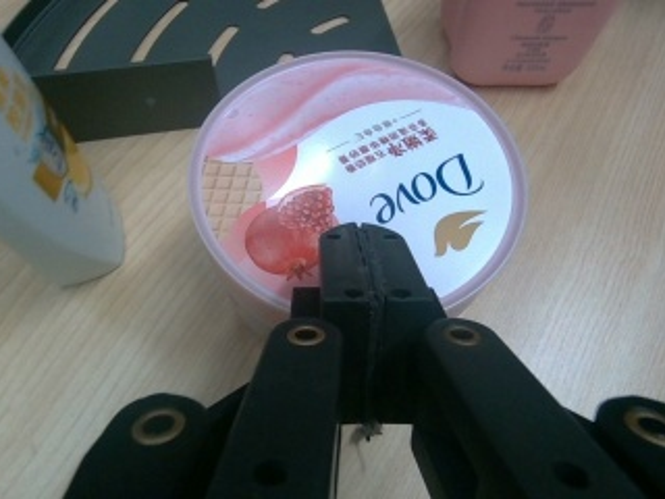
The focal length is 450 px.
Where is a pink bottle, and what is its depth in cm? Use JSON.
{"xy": [522, 42], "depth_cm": 22.2}
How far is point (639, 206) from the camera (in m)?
0.21
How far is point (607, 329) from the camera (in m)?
0.18
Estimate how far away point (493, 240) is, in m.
0.12
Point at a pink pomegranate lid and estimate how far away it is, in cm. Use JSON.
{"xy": [350, 138], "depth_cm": 13.9}
